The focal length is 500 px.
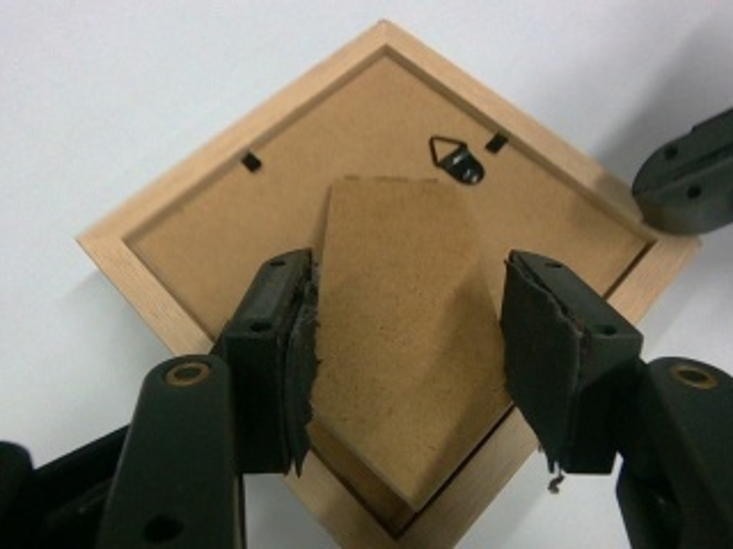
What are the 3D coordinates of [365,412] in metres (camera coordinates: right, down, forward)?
(0.000, 0.026, 0.095)

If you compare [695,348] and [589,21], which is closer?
[695,348]

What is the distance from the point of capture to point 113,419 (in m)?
0.147

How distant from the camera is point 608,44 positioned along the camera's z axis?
19.9cm

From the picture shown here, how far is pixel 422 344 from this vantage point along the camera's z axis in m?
0.101

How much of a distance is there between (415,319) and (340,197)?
0.049 meters

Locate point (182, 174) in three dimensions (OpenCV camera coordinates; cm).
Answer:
(-5.4, -2.9, 14.5)

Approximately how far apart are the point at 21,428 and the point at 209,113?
0.124 m

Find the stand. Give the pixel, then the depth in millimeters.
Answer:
(399, 332), 102 millimeters

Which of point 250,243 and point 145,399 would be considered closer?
point 145,399

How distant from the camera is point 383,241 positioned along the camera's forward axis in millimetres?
117

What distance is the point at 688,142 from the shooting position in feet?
0.377

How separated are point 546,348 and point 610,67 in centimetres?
16.1

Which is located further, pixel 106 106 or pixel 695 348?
pixel 106 106

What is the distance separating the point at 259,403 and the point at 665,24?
22.5 centimetres

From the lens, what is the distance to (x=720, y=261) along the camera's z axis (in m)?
0.162

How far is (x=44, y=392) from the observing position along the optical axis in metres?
0.150

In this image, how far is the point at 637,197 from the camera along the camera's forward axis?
0.390ft
